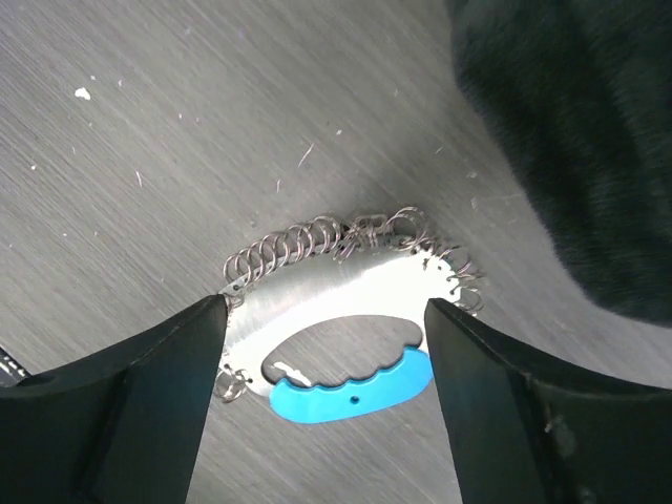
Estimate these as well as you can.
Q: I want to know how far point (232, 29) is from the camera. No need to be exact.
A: about 25 centimetres
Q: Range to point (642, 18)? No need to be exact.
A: about 10 centimetres
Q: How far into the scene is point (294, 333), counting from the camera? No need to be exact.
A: about 29 centimetres
